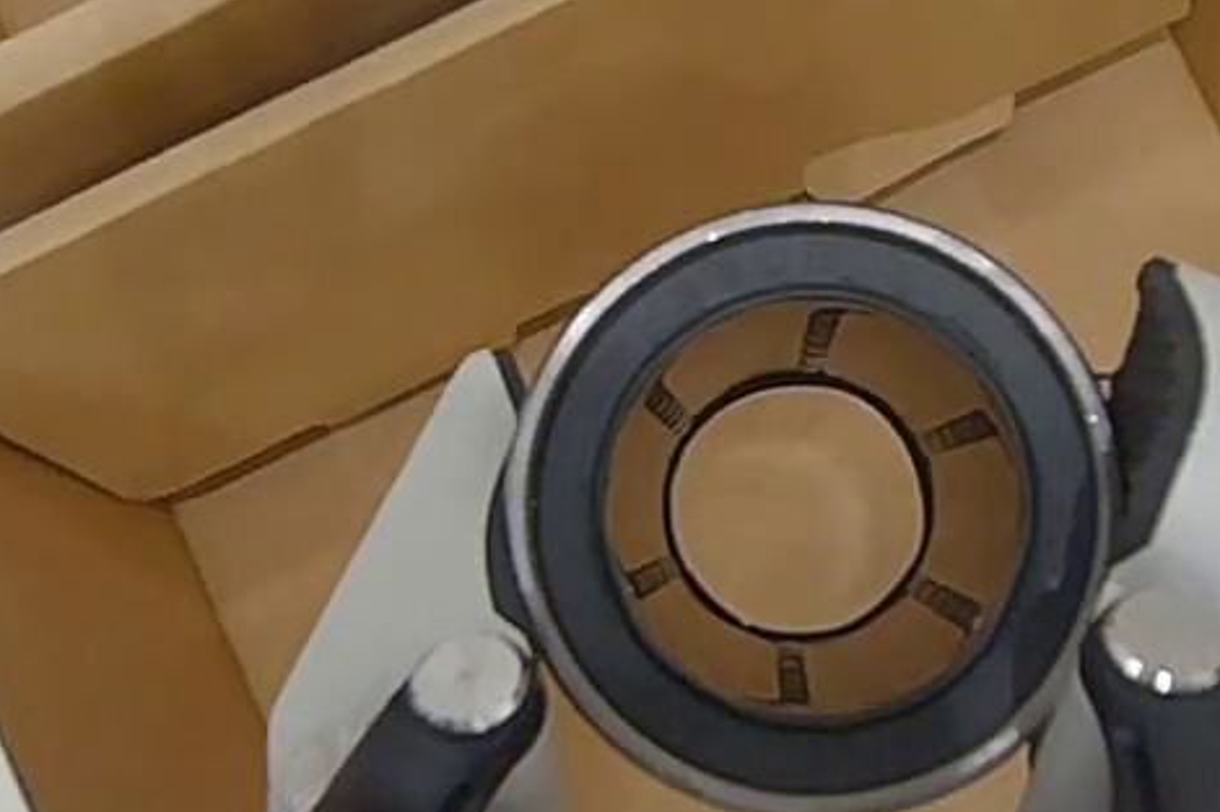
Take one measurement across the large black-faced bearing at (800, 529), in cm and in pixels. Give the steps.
True size ~ 5.3 cm
Opposite edges: (711, 797), (904, 218)
Size in pixels = sqrt((904 - 711)**2 + (797 - 218)**2) = 610 px
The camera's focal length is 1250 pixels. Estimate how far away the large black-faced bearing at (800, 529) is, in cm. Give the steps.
Distance from the camera = focal length * true size / size in pixels = 1250 * 5.3 / 610 = 10.9 cm
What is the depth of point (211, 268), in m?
0.172
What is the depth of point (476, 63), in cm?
15.9
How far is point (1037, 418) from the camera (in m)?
0.107
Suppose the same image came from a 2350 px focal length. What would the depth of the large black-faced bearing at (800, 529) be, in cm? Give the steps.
Distance from the camera = focal length * true size / size in pixels = 2350 * 5.3 / 610 = 20.4 cm
